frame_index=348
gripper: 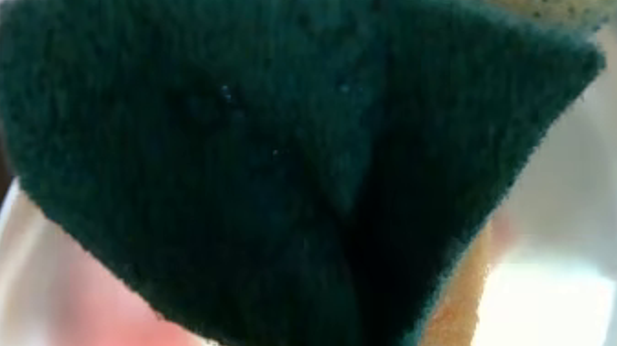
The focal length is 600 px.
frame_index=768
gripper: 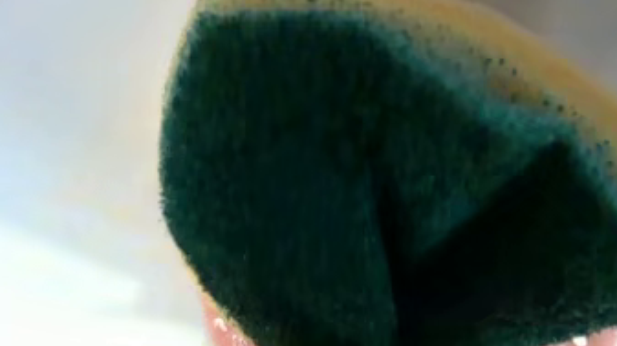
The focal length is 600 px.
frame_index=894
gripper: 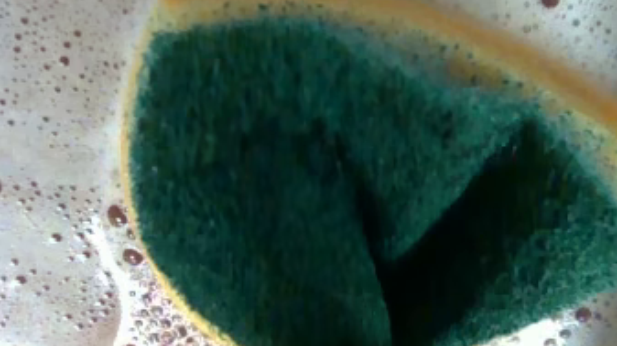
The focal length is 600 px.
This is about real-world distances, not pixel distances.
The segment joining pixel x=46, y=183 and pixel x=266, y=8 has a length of 4.2 cm.
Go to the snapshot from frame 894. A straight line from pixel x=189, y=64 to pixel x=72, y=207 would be 2.9 cm long.
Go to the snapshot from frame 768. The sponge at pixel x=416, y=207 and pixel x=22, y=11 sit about 6.1 cm from each other.
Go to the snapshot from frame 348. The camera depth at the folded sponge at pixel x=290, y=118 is 7.7 cm.
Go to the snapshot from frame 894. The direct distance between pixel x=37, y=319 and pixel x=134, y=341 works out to 1.5 cm.
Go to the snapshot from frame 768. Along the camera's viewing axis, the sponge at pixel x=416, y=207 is 8.5 cm out.
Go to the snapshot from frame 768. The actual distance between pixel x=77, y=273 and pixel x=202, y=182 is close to 2.9 cm.
